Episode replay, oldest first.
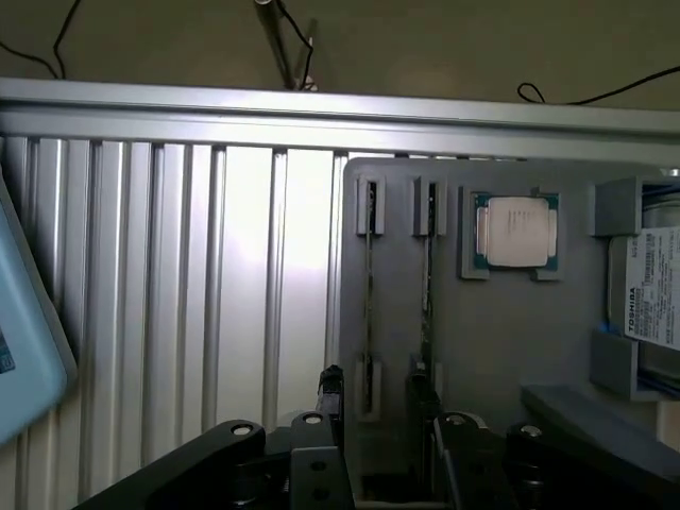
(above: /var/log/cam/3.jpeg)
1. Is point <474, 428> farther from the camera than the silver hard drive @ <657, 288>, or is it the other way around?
the silver hard drive @ <657, 288>
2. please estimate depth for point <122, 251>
approximately 267 millimetres
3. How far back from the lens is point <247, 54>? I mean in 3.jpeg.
approximately 1117 millimetres
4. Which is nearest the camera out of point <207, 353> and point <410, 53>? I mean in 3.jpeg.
point <207, 353>
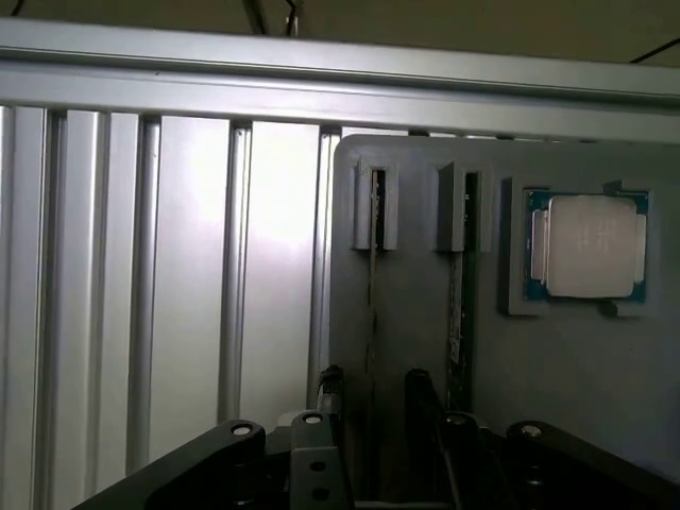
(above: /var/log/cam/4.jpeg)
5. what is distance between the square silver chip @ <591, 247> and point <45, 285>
approximately 231 millimetres
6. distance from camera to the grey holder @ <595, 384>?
approximately 183 millimetres
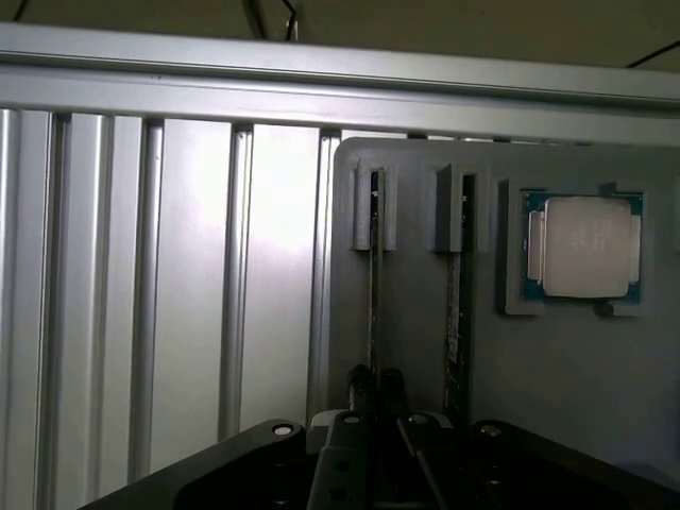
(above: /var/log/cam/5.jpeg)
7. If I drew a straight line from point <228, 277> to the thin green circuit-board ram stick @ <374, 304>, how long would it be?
approximately 67 millimetres
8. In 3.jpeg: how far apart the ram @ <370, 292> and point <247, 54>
approximately 1065 millimetres
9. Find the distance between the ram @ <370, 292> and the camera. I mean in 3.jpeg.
approximately 258 millimetres
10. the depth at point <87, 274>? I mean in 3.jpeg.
approximately 267 millimetres
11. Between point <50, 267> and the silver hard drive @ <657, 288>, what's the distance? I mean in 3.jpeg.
approximately 355 millimetres
